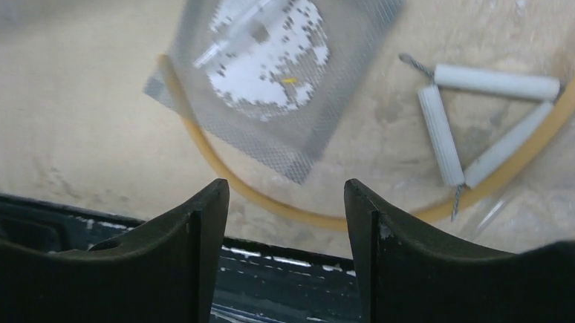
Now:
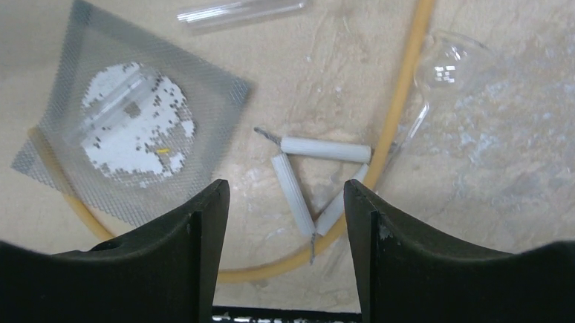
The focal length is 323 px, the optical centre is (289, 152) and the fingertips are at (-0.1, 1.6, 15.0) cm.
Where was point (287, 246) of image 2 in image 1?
[421, 198]
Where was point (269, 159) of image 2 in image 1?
[413, 93]
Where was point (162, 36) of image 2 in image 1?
out of view
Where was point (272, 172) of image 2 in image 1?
[414, 110]
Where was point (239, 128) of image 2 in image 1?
[381, 54]
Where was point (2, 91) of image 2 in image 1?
[136, 18]
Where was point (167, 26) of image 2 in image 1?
out of view
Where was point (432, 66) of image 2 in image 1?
out of view
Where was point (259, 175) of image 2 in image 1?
[398, 113]
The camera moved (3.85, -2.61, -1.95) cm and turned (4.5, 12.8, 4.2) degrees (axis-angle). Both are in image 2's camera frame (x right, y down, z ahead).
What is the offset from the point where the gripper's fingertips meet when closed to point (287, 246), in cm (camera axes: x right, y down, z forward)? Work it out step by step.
Same point in image 1: (421, 198)
Lens distortion: small
Corrected for the turn = (421, 198) rotated by (-4.5, -12.8, -4.2) degrees = (347, 214)
Shift in x = 347 - 287 = 60 px
Pixels from centre = 347 - 289 = 58 px
Depth = (focal length * move right - pixels from centre * move ahead) / shift = (323 * 3.85 - 58 * (-1.95)) / 60 = (1243.55 - (-113.1)) / 60 = 1356.65 / 60 = 22.6 cm
Right of the camera = (x - centre x) * depth / focal length = (287 - 289) * 22.6 / 323 = -0.1 cm
Down from the camera = (y - centre y) * depth / focal length = (246 - 152) * 22.6 / 323 = 6.6 cm
Offset = (right, down, depth) - fingertips = (-0.1, 6.6, 22.6) - (-0.1, 1.6, 15.0) = (0.0, 5.0, 7.6) cm
Would closing now pinch that exact spot? no
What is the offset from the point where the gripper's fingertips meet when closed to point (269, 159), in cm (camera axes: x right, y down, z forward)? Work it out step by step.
Same point in image 1: (413, 93)
Lens distortion: small
Corrected for the turn = (413, 93) rotated by (-4.5, -12.8, -4.2) degrees = (331, 116)
Shift in x = 331 - 269 = 62 px
Pixels from centre = 331 - 289 = 42 px
Depth = (focal length * move right - pixels from centre * move ahead) / shift = (323 * 3.85 - 42 * (-1.95)) / 62 = (1243.55 - (-81.9)) / 62 = 1325.45 / 62 = 21.4 cm
Right of the camera = (x - centre x) * depth / focal length = (269 - 289) * 21.4 / 323 = -1.3 cm
Down from the camera = (y - centre y) * depth / focal length = (159 - 152) * 21.4 / 323 = 0.5 cm
Offset = (right, down, depth) - fingertips = (-1.3, 0.5, 21.4) - (-0.1, 1.6, 15.0) = (-1.2, -1.1, 6.4) cm
Would closing now pinch that exact spot? no
